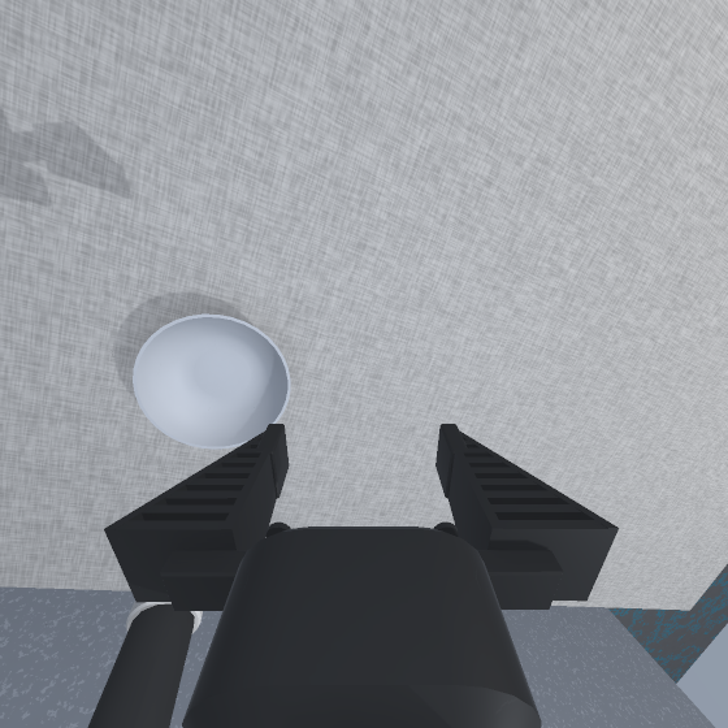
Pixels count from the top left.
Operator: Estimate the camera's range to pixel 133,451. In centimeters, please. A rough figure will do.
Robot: Approximately 36 centimeters.
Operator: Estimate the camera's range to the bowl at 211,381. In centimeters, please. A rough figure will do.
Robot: Approximately 35 centimeters.
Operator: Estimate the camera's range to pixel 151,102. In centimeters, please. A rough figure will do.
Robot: Approximately 27 centimeters.
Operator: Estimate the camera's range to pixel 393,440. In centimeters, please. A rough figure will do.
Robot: Approximately 44 centimeters.
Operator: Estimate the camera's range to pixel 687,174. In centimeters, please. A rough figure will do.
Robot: Approximately 41 centimeters.
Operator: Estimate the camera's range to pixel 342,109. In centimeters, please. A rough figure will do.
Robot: Approximately 30 centimeters.
